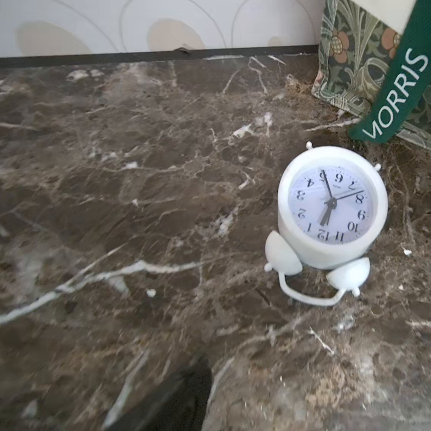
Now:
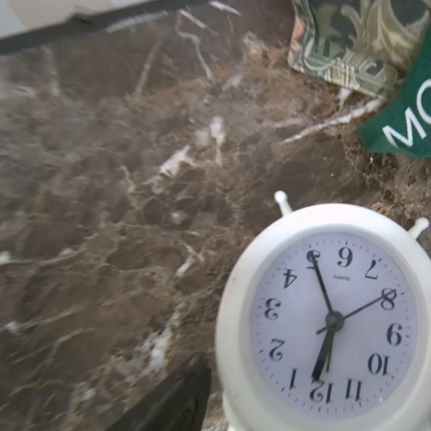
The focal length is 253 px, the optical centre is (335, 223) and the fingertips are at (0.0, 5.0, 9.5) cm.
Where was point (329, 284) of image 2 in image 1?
[330, 187]
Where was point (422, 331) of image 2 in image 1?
[374, 214]
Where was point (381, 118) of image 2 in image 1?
[360, 125]
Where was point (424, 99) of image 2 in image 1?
[381, 115]
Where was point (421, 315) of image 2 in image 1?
[374, 204]
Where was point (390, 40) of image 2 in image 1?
[367, 86]
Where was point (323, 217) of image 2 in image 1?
[330, 153]
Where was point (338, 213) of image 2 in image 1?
[338, 152]
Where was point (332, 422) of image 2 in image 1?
[328, 245]
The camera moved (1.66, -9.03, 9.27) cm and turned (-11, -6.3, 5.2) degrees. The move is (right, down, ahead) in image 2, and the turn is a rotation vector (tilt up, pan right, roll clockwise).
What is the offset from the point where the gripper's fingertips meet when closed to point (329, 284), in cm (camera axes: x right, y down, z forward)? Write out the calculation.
Same point in image 1: (330, 187)
Lens distortion: small
Corrected for the turn = (330, 187) rotated by (11, 6.3, -5.2) degrees = (353, 135)
Disparity in y = 135 - 284 = -149 px
Pixels from centre = 135 - 223 = -88 px
Depth = (focal length · move down - pixels from centre · move ahead) / disparity = (253 · (-9.03) - (-88) · 9.27) / (-149) = (-2284.59 - (-815.76)) / (-149) = -1468.83 / (-149) = 9.9 cm
Right of the camera ≈ -0.2 cm
Down from the camera ≈ 2.2 cm
Offset = (right, down, depth) - fingertips = (-0.2, 2.2, 9.9) - (0.0, 5.0, 9.5) = (-0.2, -2.8, 0.4) cm
Between the fingers? no
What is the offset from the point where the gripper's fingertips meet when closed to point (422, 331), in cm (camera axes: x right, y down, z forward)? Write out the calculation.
Same point in image 1: (374, 214)
Lens distortion: small
Corrected for the turn = (374, 214) rotated by (11, 6.3, -5.2) degrees = (401, 159)
Disparity in y = 159 - 331 = -172 px
Pixels from centre = 159 - 223 = -64 px
Depth = (focal length · move down - pixels from centre · move ahead) / disparity = (253 · (-9.03) - (-64) · 9.27) / (-172) = (-2284.59 - (-593.28)) / (-172) = -1691.31 / (-172) = 9.8 cm
Right of the camera ≈ 3.4 cm
Down from the camera ≈ 4.0 cm
Offset = (right, down, depth) - fingertips = (3.4, 4.0, 9.8) - (0.0, 5.0, 9.5) = (3.4, -1.0, 0.3) cm
Between the fingers? maybe
